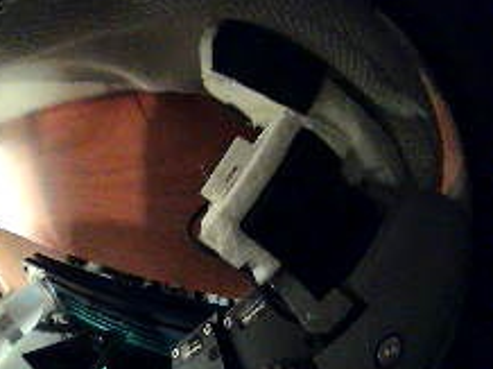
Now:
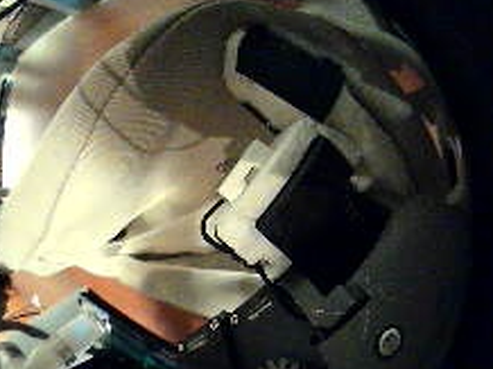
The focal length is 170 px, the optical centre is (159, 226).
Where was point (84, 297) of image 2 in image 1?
[30, 263]
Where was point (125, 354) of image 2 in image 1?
[84, 324]
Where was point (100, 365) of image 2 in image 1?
[70, 347]
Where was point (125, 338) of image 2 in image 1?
[69, 297]
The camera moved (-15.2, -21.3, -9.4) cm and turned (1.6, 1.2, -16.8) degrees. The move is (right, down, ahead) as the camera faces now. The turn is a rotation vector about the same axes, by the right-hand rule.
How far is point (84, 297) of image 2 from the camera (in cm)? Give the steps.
In image 1: (30, 263)
Lens distortion: too large to triangulate
Depth ≈ 46.2 cm
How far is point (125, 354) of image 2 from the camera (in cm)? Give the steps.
In image 1: (84, 324)
Lens distortion: too large to triangulate
Depth ≈ 45.2 cm
